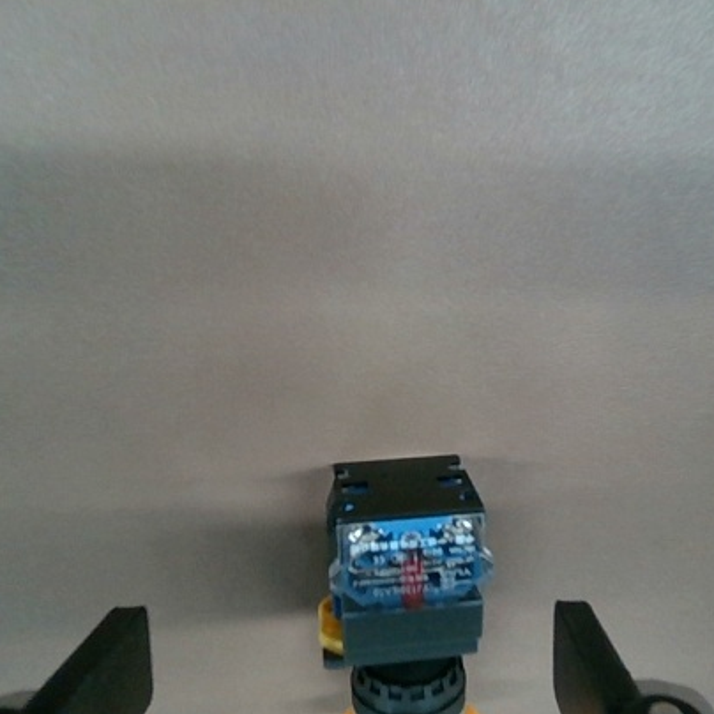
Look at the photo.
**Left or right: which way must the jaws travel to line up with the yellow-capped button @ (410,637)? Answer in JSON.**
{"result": "right"}

